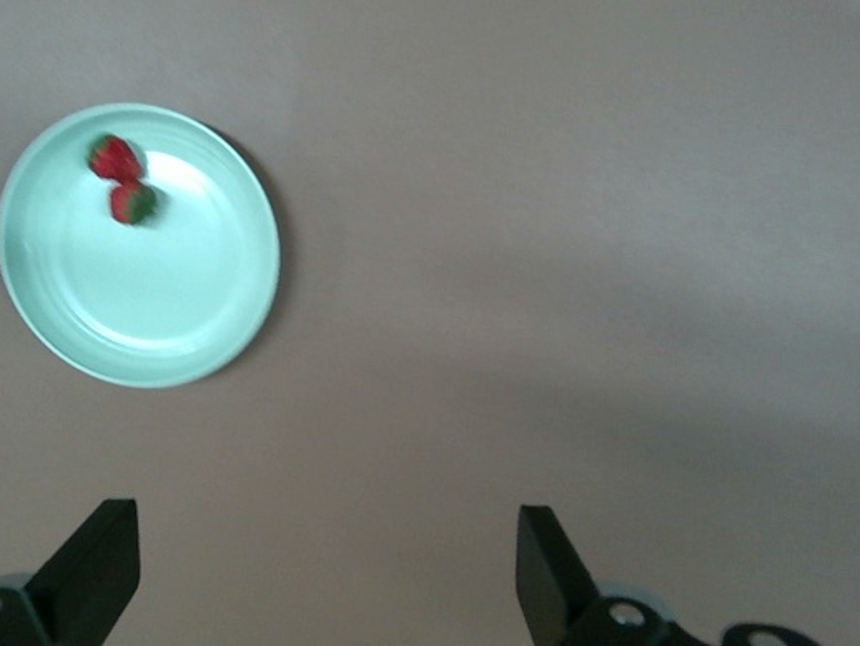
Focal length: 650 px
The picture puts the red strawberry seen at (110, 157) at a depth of 17.1 in.
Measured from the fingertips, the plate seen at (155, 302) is 13.7 in away.
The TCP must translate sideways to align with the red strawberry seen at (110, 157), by 6.5 in to the left.
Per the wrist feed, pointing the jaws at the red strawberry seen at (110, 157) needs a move up.
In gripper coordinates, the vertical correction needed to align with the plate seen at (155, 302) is 1.2 in up.
